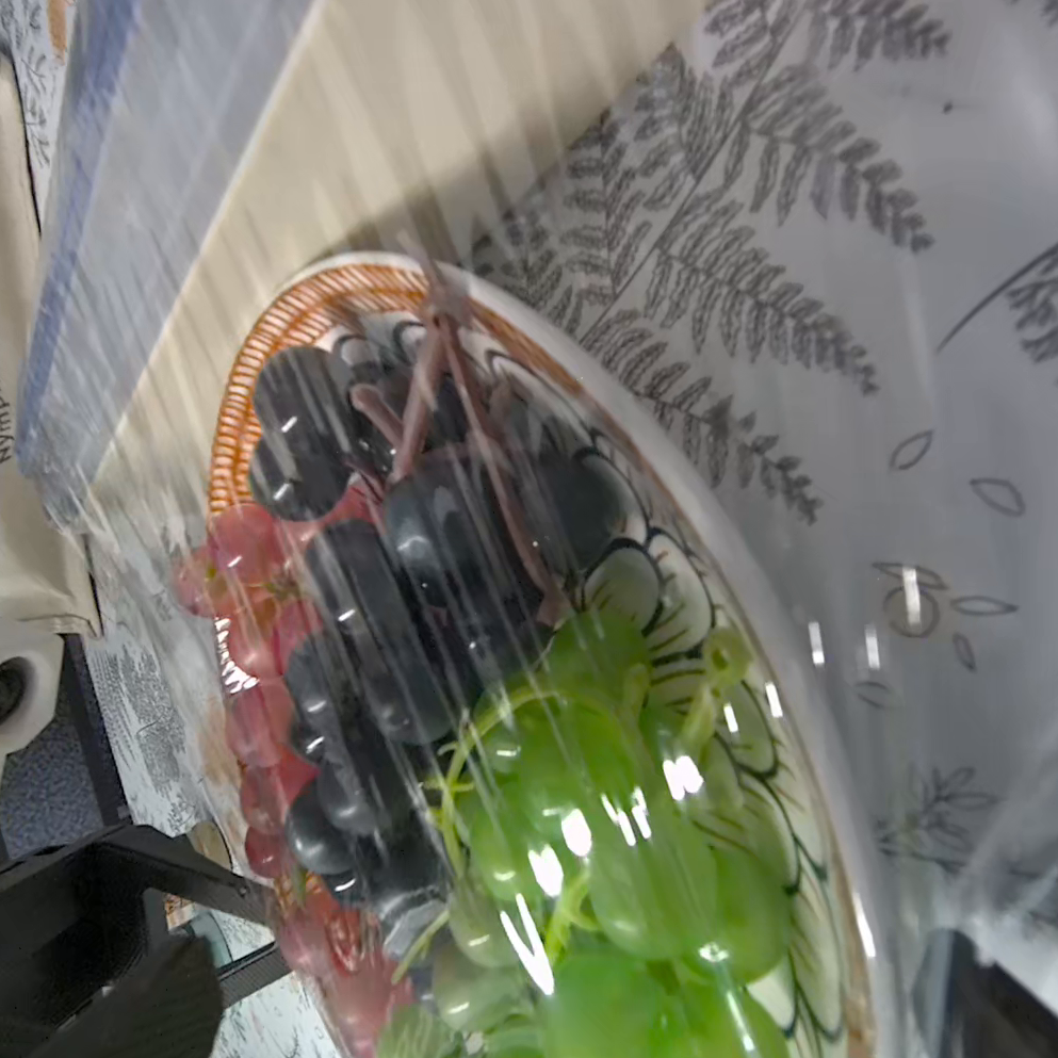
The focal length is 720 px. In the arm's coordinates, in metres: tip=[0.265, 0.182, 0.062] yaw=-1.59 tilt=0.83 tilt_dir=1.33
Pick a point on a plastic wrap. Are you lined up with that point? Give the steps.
Plastic wrap: at (1003, 313)
Spot straight below the gripper: (617, 927)
Gap right in the picture ≈ 0.024 m
Gap up in the picture ≈ 0.079 m
Picture right, in the arm's axes = (cos(yaw), sin(yaw)) = (cos(-1.59), sin(-1.59)) = (-0.019, -1.000)
Picture up, in the arm's axes = (-sin(yaw), cos(yaw)) = (1.000, -0.019)
Move = gap right * picture right + gap up * picture up = 0.024 * (-0.019, -1.000) + 0.079 * (1.000, -0.019) = (0.079, -0.026) m
Goal = tip + move = (0.265, 0.182) + (0.079, -0.026) = (0.344, 0.156) m
Distance to move = sqrt(0.079^2 + (-0.026)^2) = 0.083 m
Lined up (within 0.02 m)? 0.083 >= 0.02, so no
